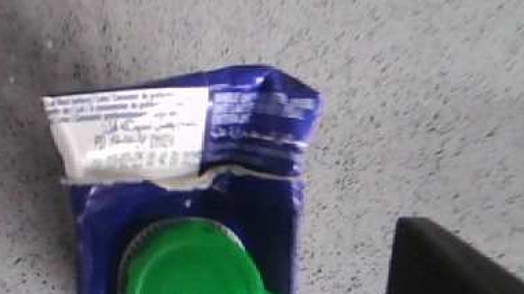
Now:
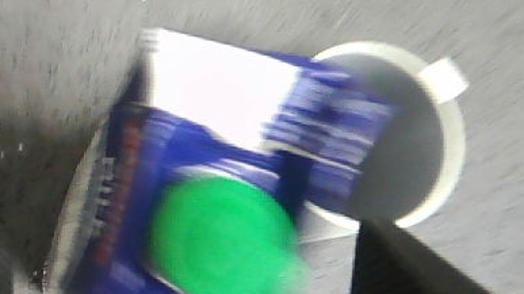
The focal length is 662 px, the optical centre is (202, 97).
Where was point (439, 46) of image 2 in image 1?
out of view
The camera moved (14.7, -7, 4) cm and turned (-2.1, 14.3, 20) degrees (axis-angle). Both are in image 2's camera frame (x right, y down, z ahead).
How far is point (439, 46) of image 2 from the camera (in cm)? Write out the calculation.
Match in image 1: out of view, so can't triangulate
Depth by eye ≈ 42.6 cm
